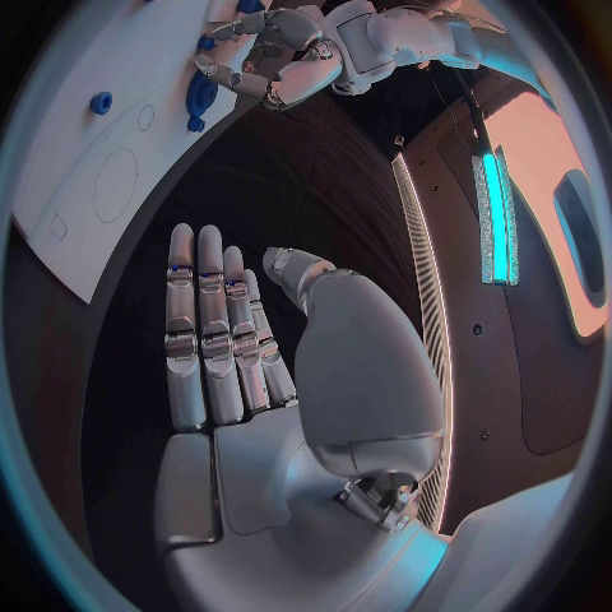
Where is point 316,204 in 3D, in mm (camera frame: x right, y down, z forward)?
(90, -477, 944)

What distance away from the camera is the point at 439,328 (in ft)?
4.560

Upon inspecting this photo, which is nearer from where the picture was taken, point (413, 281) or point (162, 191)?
point (162, 191)

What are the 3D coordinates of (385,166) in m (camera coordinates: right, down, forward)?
(1.326, -1.752, 2.165)

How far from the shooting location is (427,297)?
157.9 centimetres

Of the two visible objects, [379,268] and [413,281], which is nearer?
[379,268]

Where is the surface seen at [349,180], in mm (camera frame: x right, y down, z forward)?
(412, -851, 1276)

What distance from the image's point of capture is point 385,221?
1.535 m

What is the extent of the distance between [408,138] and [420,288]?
86.17 inches

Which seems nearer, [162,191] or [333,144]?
[162,191]

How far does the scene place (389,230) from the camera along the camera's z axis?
60.94 inches

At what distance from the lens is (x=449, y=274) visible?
4.436 ft

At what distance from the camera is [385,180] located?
1927 mm

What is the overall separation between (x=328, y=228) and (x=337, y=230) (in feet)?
0.271

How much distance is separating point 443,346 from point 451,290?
0.456 m

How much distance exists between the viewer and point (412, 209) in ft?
6.454

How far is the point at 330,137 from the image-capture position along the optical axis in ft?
4.268

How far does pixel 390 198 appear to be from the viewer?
1845 millimetres

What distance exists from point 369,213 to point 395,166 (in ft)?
6.485

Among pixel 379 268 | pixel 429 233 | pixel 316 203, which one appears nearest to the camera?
pixel 316 203

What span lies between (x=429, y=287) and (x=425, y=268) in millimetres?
212

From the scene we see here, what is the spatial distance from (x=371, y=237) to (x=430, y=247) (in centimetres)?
103.9

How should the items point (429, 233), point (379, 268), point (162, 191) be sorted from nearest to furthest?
point (162, 191), point (379, 268), point (429, 233)
